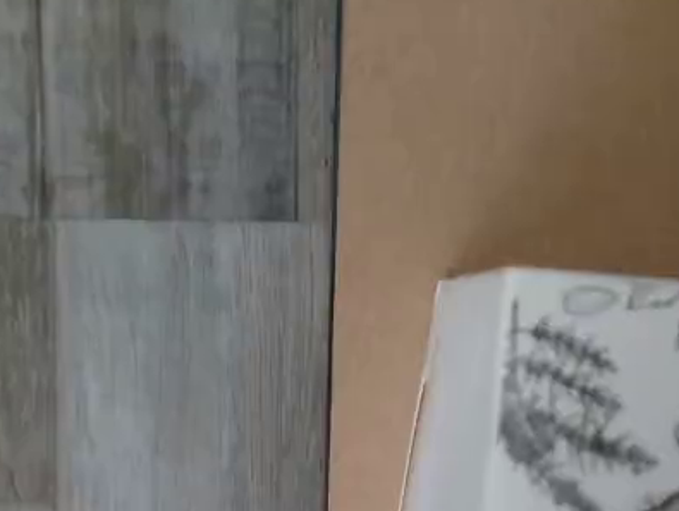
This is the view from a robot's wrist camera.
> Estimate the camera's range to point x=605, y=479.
about 102 millimetres
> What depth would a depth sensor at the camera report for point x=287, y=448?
about 363 millimetres
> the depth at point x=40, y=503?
about 364 millimetres
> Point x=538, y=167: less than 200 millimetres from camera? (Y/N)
N
